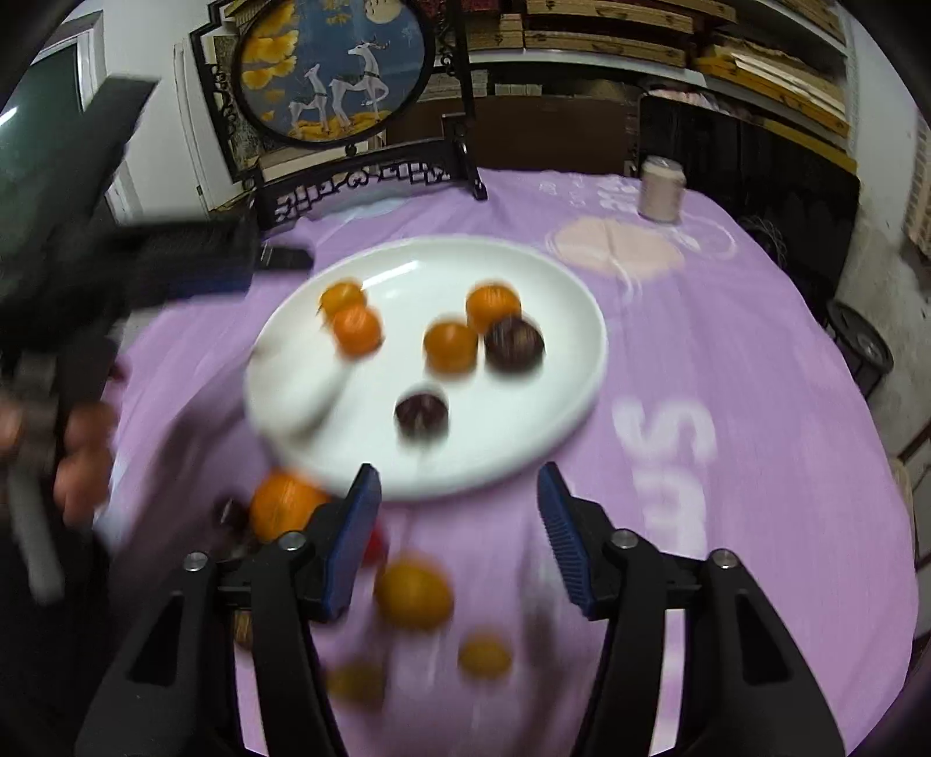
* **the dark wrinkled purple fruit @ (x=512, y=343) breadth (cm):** 3.9
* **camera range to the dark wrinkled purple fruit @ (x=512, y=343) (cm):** 23.0
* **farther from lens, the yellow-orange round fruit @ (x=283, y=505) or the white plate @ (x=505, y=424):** white plate
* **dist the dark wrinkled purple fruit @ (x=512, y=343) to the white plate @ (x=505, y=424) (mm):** 54
